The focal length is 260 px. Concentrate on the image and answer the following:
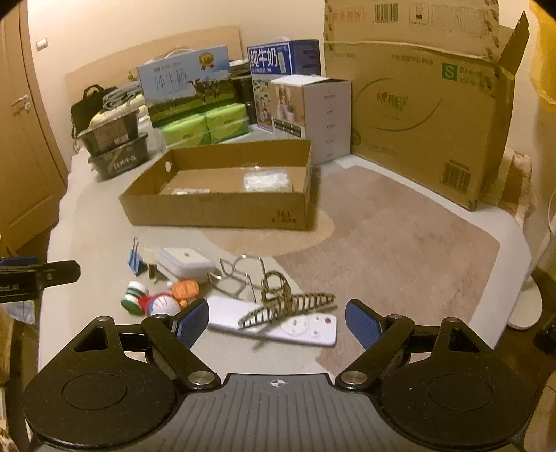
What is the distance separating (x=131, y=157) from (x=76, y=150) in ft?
3.206

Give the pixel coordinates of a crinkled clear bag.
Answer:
(267, 182)

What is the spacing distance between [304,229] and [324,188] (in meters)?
0.124

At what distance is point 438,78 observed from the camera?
30.5 cm

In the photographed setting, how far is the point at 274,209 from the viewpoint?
1.193 feet

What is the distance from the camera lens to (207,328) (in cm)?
27.4

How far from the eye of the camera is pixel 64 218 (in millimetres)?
518

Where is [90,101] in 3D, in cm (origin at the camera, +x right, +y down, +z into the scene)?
(-115.0, -85.6, 111.8)

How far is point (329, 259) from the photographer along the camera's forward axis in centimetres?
33.6

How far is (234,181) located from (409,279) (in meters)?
0.374

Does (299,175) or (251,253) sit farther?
(299,175)

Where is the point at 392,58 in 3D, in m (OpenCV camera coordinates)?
(0.209, -0.331, 0.351)

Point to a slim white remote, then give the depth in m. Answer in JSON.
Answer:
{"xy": [278, 325], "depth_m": 0.257}

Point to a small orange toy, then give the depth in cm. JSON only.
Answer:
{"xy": [185, 289], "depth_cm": 27.4}

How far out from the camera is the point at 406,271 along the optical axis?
30.4cm

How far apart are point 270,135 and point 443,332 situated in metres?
0.733

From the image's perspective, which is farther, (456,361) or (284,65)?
(284,65)

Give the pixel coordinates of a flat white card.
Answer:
(189,191)

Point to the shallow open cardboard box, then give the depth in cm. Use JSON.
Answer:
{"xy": [215, 212], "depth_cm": 38.3}

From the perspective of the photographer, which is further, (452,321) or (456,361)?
(452,321)

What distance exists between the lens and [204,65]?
0.603 meters

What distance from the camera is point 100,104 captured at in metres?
1.145
